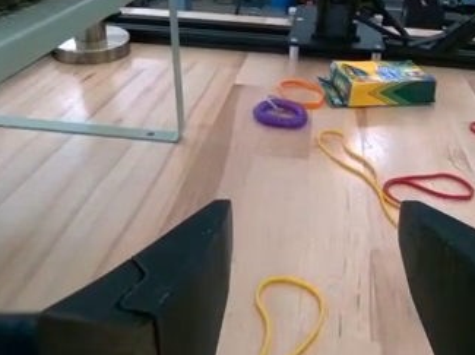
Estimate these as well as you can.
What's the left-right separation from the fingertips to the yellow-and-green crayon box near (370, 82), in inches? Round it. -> 3 right
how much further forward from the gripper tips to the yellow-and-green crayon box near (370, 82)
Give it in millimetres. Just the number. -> 387
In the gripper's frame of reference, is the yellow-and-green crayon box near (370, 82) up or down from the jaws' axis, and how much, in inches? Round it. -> 2 down
